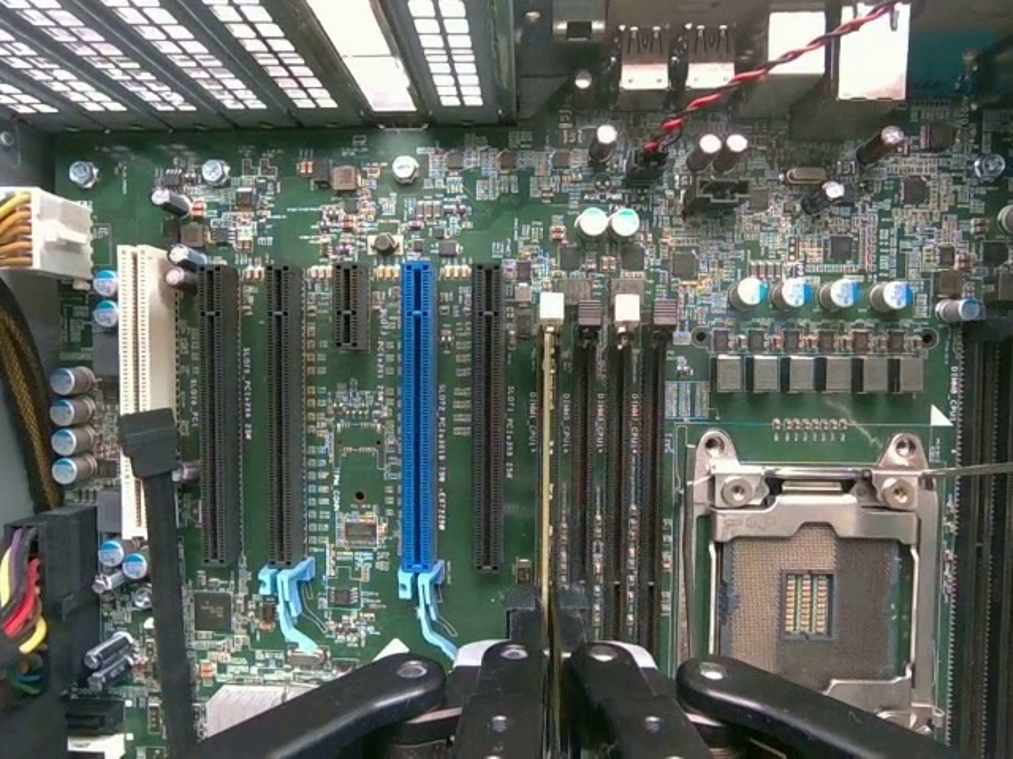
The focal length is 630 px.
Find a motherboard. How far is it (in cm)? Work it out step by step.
Position in the image: (466, 367)
Endpoints: (93, 437), (960, 415)
Size in pixels = √((960 - 93)² + (437 - 415)²) = 867 px
Physical size ≈ 26.4 cm
Distance from the camera = focal length × physical size / size in pixels = 630 × 26.4 / 867 = 19.2 cm
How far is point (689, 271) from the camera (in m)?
0.183
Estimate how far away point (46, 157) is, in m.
0.192
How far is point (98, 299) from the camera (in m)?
0.193
